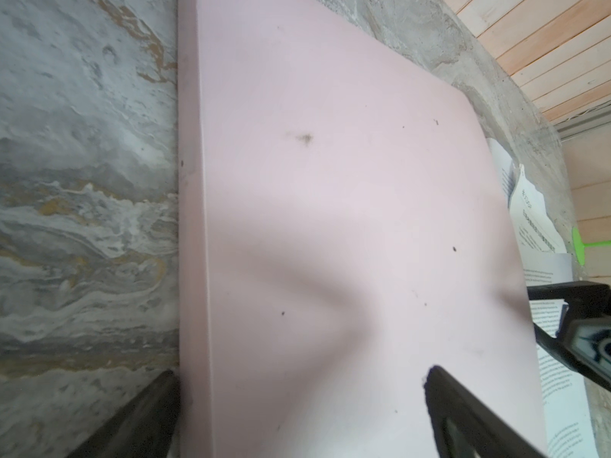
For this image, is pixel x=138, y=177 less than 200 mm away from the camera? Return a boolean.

true

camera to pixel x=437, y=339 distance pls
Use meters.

0.143 m

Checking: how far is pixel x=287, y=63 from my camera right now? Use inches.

5.1 in

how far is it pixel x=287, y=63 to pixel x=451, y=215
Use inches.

5.4 in

